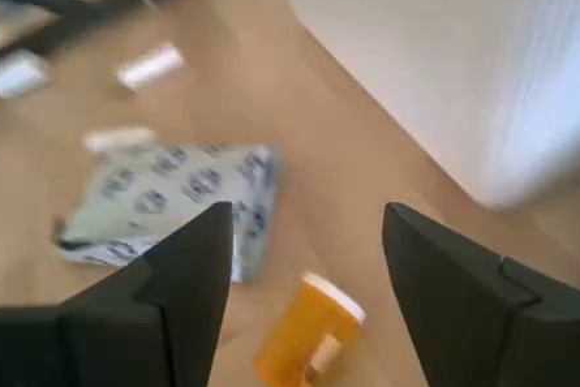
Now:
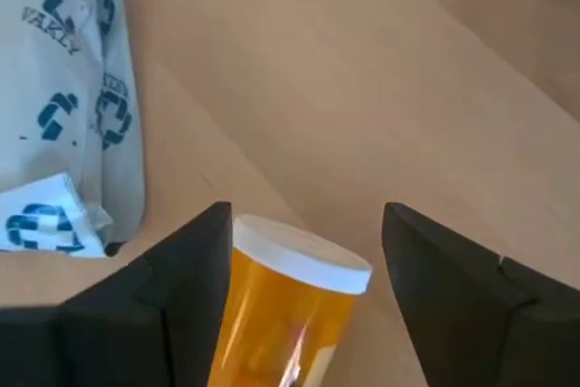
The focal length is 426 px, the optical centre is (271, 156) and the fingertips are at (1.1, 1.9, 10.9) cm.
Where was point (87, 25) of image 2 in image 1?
[259, 179]
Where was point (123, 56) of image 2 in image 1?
[269, 199]
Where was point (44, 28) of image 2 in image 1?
[244, 175]
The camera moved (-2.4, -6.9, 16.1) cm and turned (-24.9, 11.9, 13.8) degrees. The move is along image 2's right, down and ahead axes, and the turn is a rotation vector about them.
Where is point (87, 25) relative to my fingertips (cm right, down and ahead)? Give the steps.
Match in image 1: (259, 179)
Lens distortion: small
With the camera's turn undone = (259, 179) rotated by (24.9, -11.9, -13.8) degrees = (146, -1)
Parallax in x = 146 - 87 = 59 px
Pixels from centre = 146 - 271 = -125 px
Depth = (focal length * move right - pixels from centre * move ahead) / parallax = (426 * (-2.4) - (-125) * 16.1) / 59 = (-1022.4 - (-2012.5)) / 59 = 990.1 / 59 = 16.8 cm
Right of the camera = (x - centre x) * depth / focal length = (87 - 271) * 16.8 / 426 = -7.3 cm
Down from the camera = (y - centre y) * depth / focal length = (25 - 156) * 16.8 / 426 = -5.2 cm
Offset = (right, down, depth) - fingertips = (-7.3, -5.2, 16.8) - (1.1, 1.9, 10.9) = (-8.4, -7.1, 5.9) cm
Between the fingers? no
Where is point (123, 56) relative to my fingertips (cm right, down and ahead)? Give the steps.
Match in image 1: (269, 199)
Lens distortion: small
With the camera's turn undone = (269, 199) rotated by (24.9, -11.9, -13.8) degrees = (164, 19)
Parallax in x = 164 - 123 = 41 px
Pixels from centre = 164 - 271 = -107 px
Depth = (focal length * move right - pixels from centre * move ahead) / parallax = (426 * (-2.4) - (-107) * 16.1) / 41 = (-1022.4 - (-1722.7)) / 41 = 700.3 / 41 = 17.1 cm
Right of the camera = (x - centre x) * depth / focal length = (123 - 271) * 17.1 / 426 = -5.9 cm
Down from the camera = (y - centre y) * depth / focal length = (56 - 156) * 17.1 / 426 = -4.0 cm
Offset = (right, down, depth) - fingertips = (-5.9, -4.0, 17.1) - (1.1, 1.9, 10.9) = (-7.0, -5.9, 6.2) cm
Between the fingers? no
